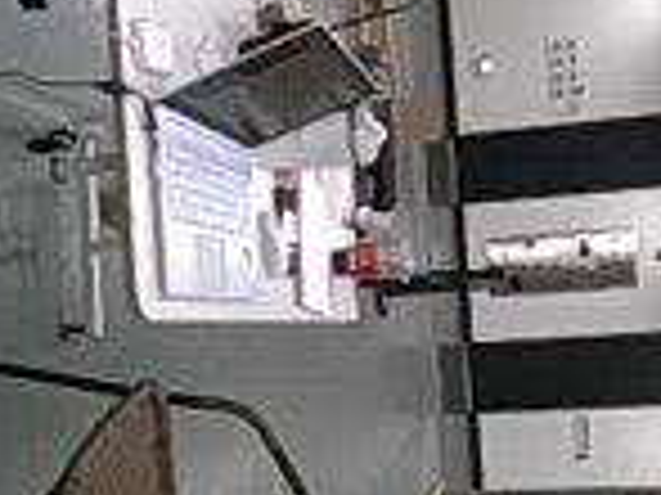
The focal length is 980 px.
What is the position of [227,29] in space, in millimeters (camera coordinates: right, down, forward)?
(-161, -340, 1543)

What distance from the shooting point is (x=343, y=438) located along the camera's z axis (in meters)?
5.259

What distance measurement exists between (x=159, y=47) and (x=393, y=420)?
5601mm

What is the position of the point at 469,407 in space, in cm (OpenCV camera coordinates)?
(141.5, 162.6, 984.7)

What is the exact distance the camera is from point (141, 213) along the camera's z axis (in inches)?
45.79

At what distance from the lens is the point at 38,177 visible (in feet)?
4.230

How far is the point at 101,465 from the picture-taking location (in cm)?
158.9

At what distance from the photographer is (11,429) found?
6.932 feet

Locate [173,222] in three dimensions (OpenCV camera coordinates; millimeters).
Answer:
(-197, -30, 1231)

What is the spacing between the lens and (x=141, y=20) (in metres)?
1.199

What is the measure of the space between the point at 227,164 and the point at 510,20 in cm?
806.7

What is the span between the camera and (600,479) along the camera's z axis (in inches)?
385.20

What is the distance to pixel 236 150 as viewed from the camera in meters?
1.492

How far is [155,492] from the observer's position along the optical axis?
70.92 inches

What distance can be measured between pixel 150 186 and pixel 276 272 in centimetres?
50.9
